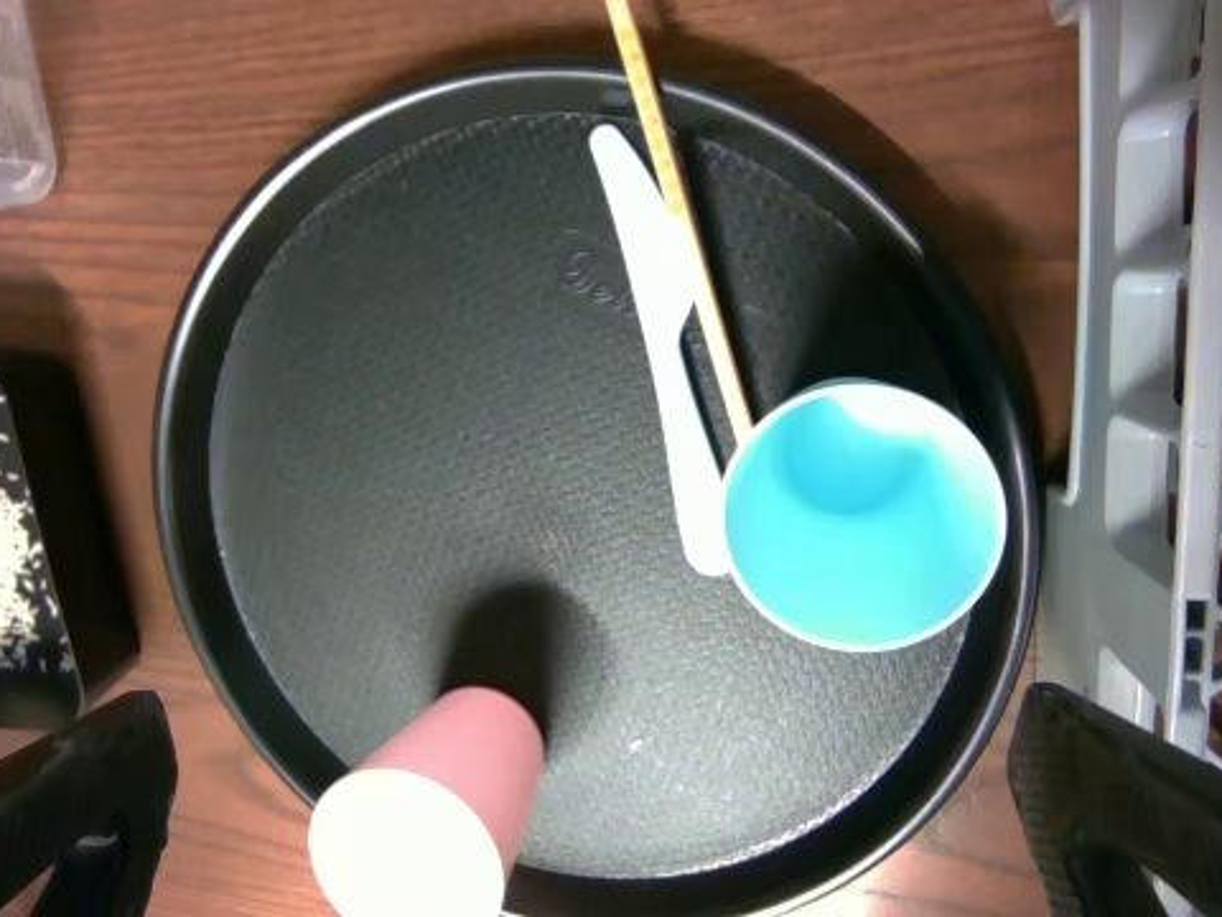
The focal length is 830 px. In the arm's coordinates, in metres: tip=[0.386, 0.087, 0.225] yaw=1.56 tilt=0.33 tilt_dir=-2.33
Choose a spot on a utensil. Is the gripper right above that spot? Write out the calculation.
Utensil: at (645, 227)
Where the gripper would land: (723, 472)
Offset right in the picture ≈ -0.038 m
Offset up in the picture ≈ 0.073 m
Picture right, in the arm's axes = (cos(yaw), sin(yaw)) = (cos(1.56), sin(1.56)) = (0.011, 1.000)
Picture up, in the arm's axes = (-sin(yaw), cos(yaw)) = (-1.000, 0.011)
Move = offset right × picture right + offset up × picture up = -0.038 × (0.011, 1.000) + 0.073 × (-1.000, 0.011) = (-0.073, -0.037) m
Target = tip + move = (0.386, 0.087) + (-0.073, -0.037) = (0.313, 0.050) m
Length of the move = √((-0.073)² + (-0.037)²) = 0.082 m
Lined up (within 0.02 m)? 0.082 ≥ 0.02, so no
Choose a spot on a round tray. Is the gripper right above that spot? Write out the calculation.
Round tray: at (413, 497)
Where the gripper would land: (723, 472)
Offset right in the picture ≈ -0.139 m
Offset up in the picture ≈ -0.038 m
Picture right, in the arm's axes = (cos(yaw), sin(yaw)) = (cos(1.56), sin(1.56)) = (0.011, 1.000)
Picture up, in the arm's axes = (-sin(yaw), cos(yaw)) = (-1.000, 0.011)
Move = offset right × picture right + offset up × picture up = -0.139 × (0.011, 1.000) + (-0.038) × (-1.000, 0.011) = (0.036, -0.139) m
Target = tip + move = (0.386, 0.087) + (0.036, -0.139) = (0.422, -0.052) m
Length of the move = √(0.036² + (-0.139)²) = 0.144 m
Lined up (within 0.02 m)? 0.144 ≥ 0.02, so no
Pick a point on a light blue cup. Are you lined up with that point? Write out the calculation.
Light blue cup: at (866, 495)
Where the gripper would land: (723, 472)
Offset right in the picture ≈ 0.045 m
Offset up in the picture ≈ -0.021 m
Picture right, in the arm's axes = (cos(yaw), sin(yaw)) = (cos(1.56), sin(1.56)) = (0.011, 1.000)
Picture up, in the arm's axes = (-sin(yaw), cos(yaw)) = (-1.000, 0.011)
Move = offset right × picture right + offset up × picture up = 0.045 × (0.011, 1.000) + (-0.021) × (-1.000, 0.011) = (0.021, 0.045) m
Target = tip + move = (0.386, 0.087) + (0.021, 0.045) = (0.407, 0.132) m
Length of the move = √(0.021² + 0.045²) = 0.050 m
Lined up (within 0.02 m)? 0.050 ≥ 0.02, so no
